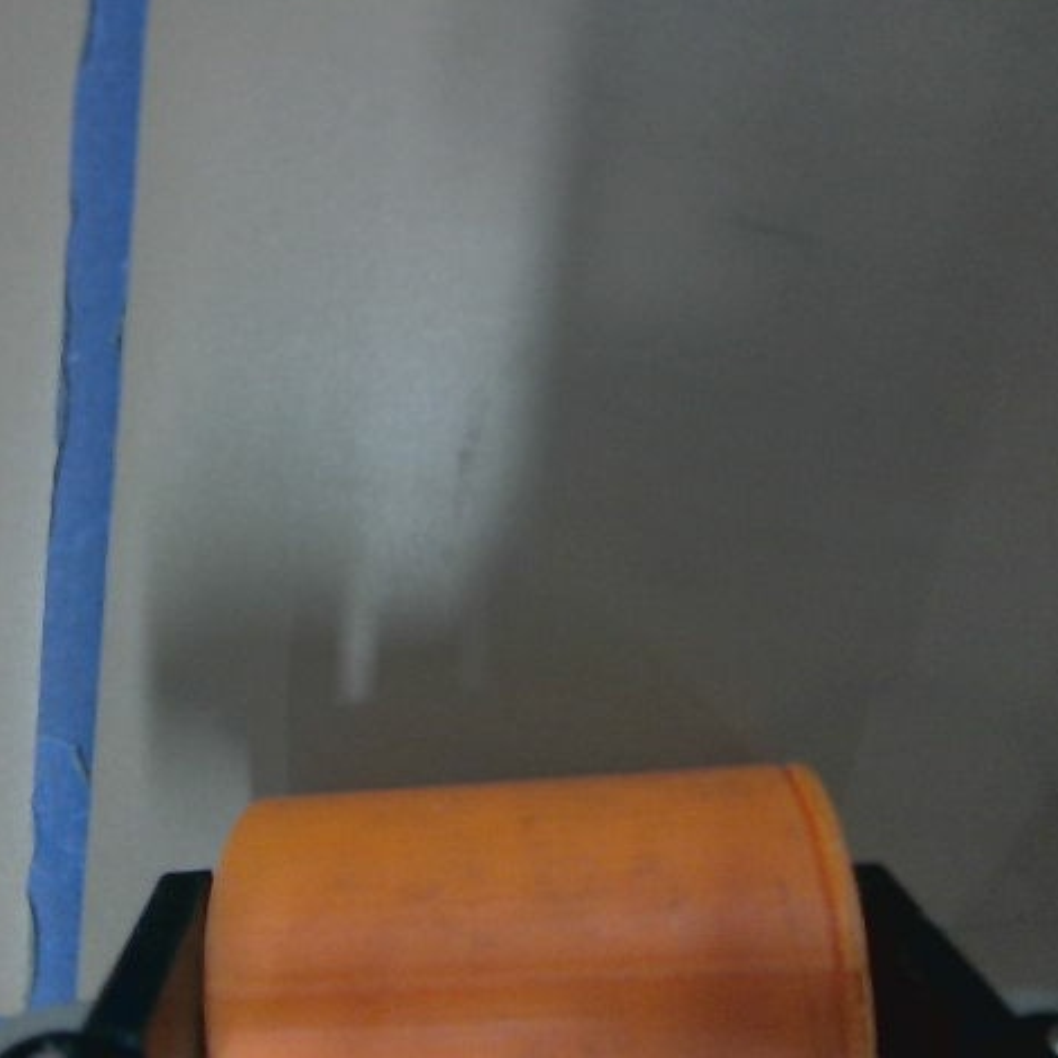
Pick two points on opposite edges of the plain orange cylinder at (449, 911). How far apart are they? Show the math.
Actual size: about 7.9 cm
Endpoints: (210, 911), (861, 911)
Size in pixels = 861 - 210 = 651 px
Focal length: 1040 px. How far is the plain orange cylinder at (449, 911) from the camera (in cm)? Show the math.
Distance = focal length * actual size / size in pixels = 1040 * 7.9 / 651 = 12.6 cm
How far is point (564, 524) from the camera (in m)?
0.158
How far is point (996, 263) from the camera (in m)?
0.144
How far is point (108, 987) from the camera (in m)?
0.118
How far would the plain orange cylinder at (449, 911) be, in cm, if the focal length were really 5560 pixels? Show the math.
Distance = focal length * actual size / size in pixels = 5560 * 7.9 / 651 = 67.5 cm
